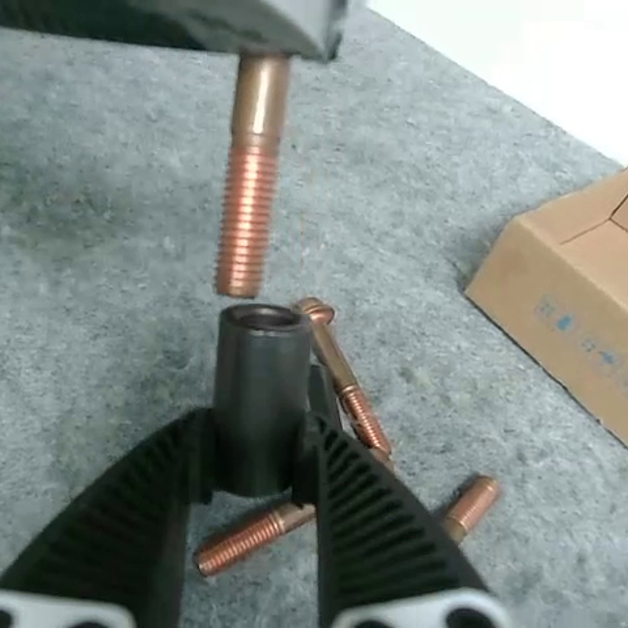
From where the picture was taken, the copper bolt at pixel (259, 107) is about 10.2 cm away.
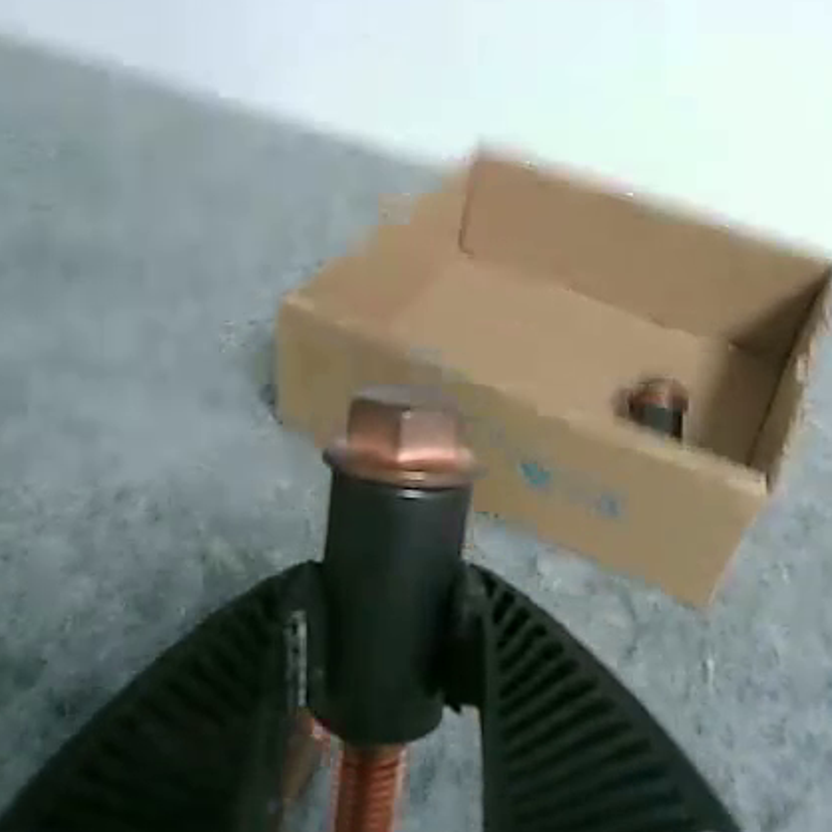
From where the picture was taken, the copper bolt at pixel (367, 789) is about 12.3 cm away.
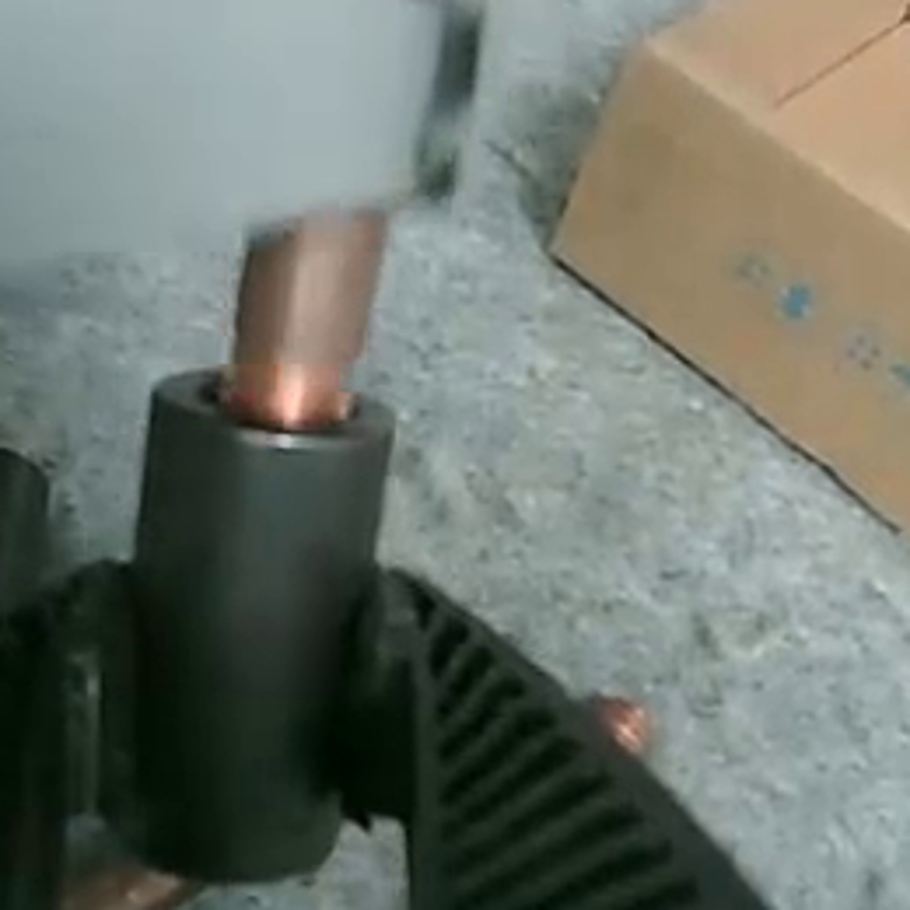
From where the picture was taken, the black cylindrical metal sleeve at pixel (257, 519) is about 11.4 cm away.
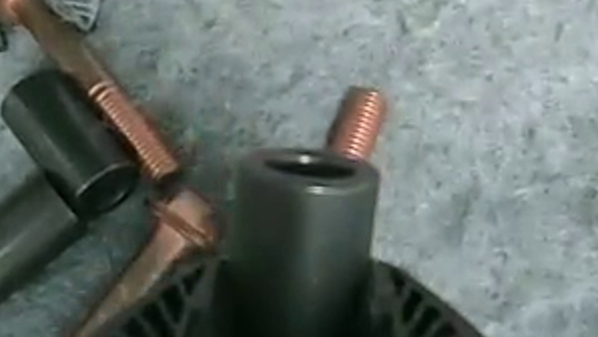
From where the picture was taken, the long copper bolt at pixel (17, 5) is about 22.8 cm away.
